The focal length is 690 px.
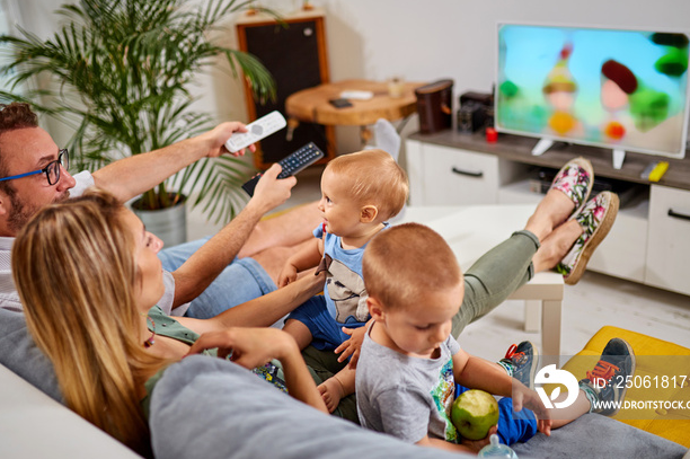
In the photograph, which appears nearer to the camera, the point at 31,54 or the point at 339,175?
the point at 339,175

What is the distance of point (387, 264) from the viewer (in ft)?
3.57

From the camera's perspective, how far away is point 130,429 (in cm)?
101

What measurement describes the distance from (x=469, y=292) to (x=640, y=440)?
19.9 inches

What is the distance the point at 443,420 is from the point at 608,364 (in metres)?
0.54

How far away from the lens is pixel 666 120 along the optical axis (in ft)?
8.22

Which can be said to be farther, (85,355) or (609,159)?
(609,159)

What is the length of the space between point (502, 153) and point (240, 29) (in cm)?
156

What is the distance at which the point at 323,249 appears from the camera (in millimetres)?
1738

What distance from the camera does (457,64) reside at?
3.46 meters

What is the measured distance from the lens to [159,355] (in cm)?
111

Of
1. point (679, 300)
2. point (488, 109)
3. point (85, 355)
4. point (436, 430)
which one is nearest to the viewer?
point (85, 355)

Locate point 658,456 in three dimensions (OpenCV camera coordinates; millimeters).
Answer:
(573, 413, 1269)

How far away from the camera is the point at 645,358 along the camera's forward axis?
1.67 m

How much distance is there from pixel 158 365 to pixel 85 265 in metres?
0.19

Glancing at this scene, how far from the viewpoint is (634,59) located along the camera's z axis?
8.24 ft

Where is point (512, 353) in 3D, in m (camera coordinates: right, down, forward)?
(0.39, 0.29, 1.60)

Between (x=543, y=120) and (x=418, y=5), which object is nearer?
(x=543, y=120)

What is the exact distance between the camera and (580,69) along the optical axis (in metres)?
2.67

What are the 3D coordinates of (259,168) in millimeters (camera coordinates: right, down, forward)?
(-484, -346, 3901)

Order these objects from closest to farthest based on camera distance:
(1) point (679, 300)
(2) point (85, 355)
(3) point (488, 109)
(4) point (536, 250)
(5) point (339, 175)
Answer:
(2) point (85, 355) → (5) point (339, 175) → (4) point (536, 250) → (1) point (679, 300) → (3) point (488, 109)

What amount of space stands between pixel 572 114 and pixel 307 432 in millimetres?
2280

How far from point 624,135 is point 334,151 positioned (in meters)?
1.71
